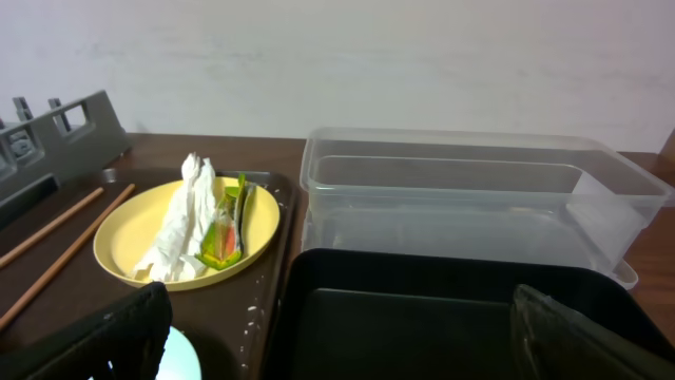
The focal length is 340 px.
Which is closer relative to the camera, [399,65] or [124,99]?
[399,65]

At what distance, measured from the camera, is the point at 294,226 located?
15.23 inches

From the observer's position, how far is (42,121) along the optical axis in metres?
0.413

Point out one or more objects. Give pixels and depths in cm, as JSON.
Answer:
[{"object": "blue bowl", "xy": [181, 359], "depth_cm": 21.5}]

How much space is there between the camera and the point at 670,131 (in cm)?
57.3

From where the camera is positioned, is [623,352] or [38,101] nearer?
[623,352]

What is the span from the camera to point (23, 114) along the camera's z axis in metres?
0.495

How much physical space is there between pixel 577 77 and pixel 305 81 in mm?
436

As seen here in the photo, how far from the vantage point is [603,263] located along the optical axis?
31.7 centimetres

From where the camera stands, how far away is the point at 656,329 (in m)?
0.229

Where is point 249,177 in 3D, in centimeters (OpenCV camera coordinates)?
(-11.6, -1.5, 46.6)

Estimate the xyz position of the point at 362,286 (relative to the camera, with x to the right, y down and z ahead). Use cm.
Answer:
(2.5, 8.8, 30.8)

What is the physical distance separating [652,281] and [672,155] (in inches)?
15.22

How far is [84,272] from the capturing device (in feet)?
1.053

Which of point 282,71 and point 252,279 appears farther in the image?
point 282,71

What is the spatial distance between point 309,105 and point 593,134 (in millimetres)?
491

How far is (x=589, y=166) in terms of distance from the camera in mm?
380

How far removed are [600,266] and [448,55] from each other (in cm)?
36.3
